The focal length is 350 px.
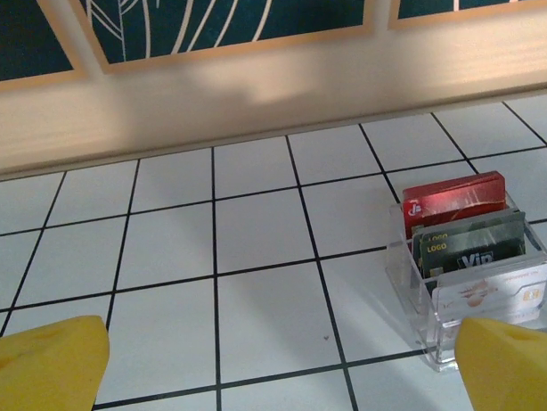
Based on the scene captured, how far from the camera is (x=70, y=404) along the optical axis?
0.079 m

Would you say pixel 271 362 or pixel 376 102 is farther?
pixel 376 102

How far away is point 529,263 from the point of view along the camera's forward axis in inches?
9.97

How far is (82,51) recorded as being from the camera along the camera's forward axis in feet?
1.318

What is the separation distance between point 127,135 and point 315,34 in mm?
281

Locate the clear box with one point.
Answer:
(411, 276)

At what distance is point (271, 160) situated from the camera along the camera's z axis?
44.1cm

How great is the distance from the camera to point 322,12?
40.4 centimetres

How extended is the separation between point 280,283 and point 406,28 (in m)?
0.345

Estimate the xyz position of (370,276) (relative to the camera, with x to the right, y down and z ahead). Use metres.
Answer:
(0.089, 0.065, 0.322)

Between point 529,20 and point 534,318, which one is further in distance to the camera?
point 529,20

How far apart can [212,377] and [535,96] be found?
53.2cm

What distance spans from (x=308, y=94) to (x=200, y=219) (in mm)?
226

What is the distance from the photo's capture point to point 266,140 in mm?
468

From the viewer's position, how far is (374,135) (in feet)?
1.489

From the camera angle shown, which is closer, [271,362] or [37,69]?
[271,362]

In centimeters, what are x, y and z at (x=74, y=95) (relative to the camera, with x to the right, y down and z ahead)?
(-24.8, -13.7, 43.7)

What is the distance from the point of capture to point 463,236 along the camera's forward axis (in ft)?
0.883
